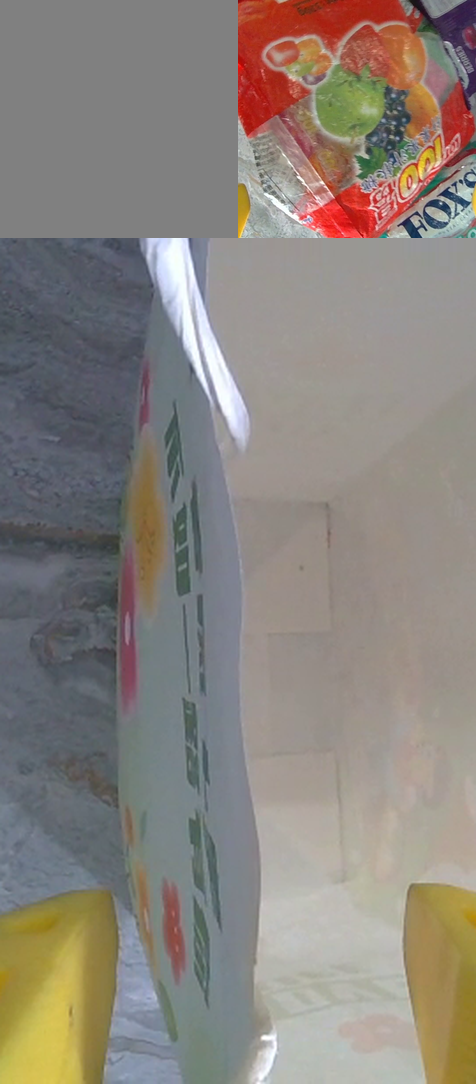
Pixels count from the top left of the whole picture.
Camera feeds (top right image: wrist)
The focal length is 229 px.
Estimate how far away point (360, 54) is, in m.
0.11
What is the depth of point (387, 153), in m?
0.12
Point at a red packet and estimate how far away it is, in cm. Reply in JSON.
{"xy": [347, 101], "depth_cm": 10.7}
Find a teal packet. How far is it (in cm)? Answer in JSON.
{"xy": [446, 206], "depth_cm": 16.8}
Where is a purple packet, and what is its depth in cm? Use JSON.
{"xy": [475, 19], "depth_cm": 18.0}
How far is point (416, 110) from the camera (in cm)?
12.7
